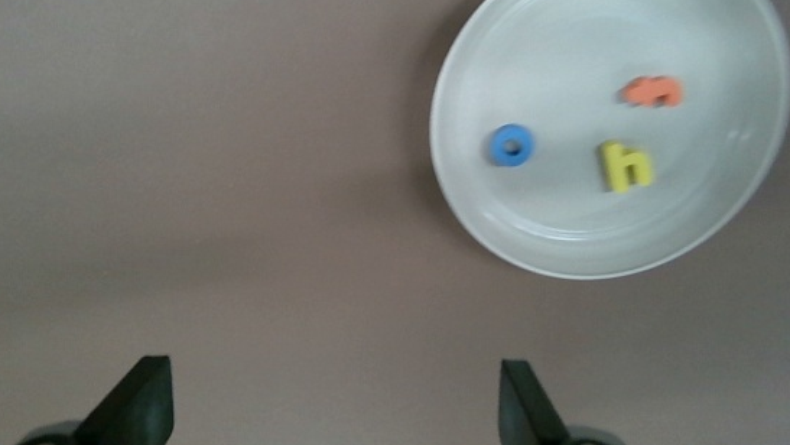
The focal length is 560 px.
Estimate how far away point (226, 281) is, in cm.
37.9
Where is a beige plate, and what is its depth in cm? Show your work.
Pixel: (491, 36)
Edge pixels: (441, 191), (780, 22)
Span in the image = √((780 − 441)² + (191 − 22)²) = 379 px
Real span ≈ 20.1 cm
Distance = focal length × real span ÷ span in the image = 560 × 20.1 ÷ 379 = 29.7 cm
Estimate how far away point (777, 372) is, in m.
0.393
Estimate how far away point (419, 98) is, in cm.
33.5
